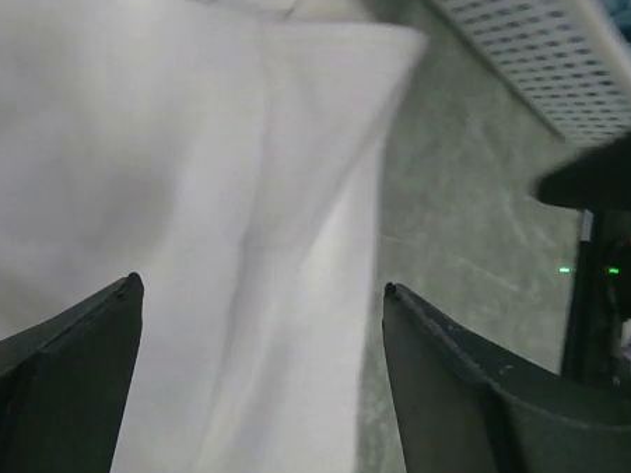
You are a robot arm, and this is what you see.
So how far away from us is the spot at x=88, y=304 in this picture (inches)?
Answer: Roughly 4.7 inches.
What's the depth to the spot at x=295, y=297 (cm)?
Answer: Approximately 25.1 centimetres.
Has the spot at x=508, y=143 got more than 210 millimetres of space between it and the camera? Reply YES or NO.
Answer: YES
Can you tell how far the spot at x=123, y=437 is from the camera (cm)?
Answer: Roughly 19.4 centimetres.
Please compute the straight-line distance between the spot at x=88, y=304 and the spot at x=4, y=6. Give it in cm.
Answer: Just about 11.4 centimetres.
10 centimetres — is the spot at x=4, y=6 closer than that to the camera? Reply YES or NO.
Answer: NO
